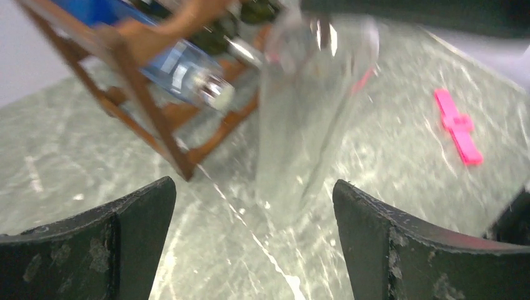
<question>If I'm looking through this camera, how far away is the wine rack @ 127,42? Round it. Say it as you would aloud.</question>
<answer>twenty-two centimetres</answer>
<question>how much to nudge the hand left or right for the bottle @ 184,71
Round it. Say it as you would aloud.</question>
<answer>eight centimetres to the left</answer>
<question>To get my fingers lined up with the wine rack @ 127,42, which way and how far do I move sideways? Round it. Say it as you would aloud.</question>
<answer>eleven centimetres to the left</answer>
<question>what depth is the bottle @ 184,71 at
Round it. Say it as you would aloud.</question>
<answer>thirty centimetres</answer>
